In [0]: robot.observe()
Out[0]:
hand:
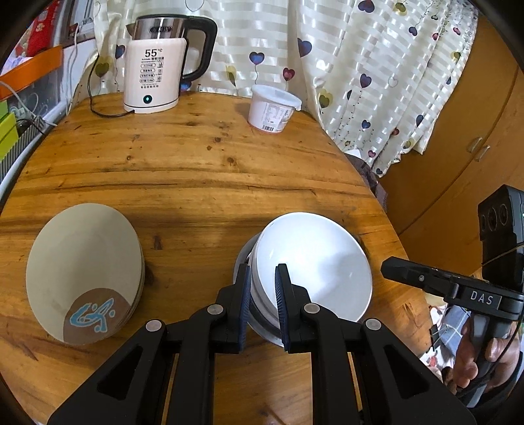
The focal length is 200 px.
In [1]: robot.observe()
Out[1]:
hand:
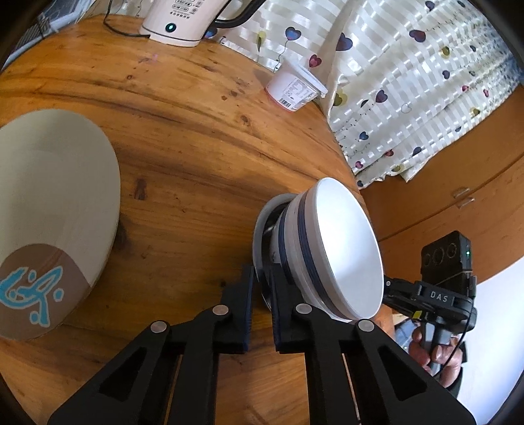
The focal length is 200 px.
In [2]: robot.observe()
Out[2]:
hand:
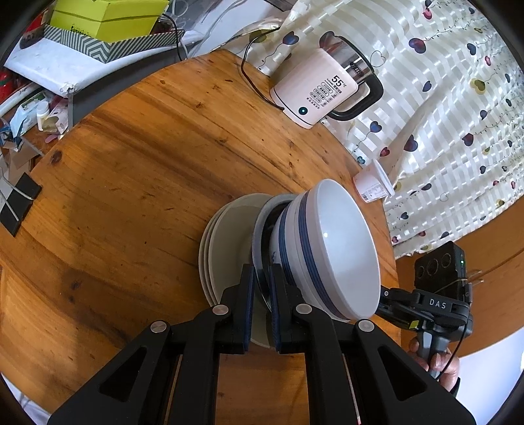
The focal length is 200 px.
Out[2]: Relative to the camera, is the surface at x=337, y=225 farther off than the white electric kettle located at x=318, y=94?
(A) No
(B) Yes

(A) No

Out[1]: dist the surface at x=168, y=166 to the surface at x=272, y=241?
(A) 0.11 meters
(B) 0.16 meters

(A) 0.11 meters

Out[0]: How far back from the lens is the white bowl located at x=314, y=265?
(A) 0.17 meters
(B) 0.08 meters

(A) 0.17 meters

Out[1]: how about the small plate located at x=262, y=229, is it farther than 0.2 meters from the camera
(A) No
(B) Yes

(A) No

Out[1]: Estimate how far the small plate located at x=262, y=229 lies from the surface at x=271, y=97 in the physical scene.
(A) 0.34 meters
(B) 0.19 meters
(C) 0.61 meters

(A) 0.34 meters

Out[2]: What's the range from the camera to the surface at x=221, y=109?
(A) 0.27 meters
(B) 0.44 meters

(A) 0.27 meters

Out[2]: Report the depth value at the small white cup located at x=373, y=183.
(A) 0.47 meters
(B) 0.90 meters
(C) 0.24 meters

(A) 0.47 meters

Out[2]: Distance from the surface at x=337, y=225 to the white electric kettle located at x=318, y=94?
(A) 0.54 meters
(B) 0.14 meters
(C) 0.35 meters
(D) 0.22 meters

(C) 0.35 meters

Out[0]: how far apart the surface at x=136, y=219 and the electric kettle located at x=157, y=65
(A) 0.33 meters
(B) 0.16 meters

(A) 0.33 meters

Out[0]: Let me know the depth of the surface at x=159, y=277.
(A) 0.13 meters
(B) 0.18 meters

(B) 0.18 meters

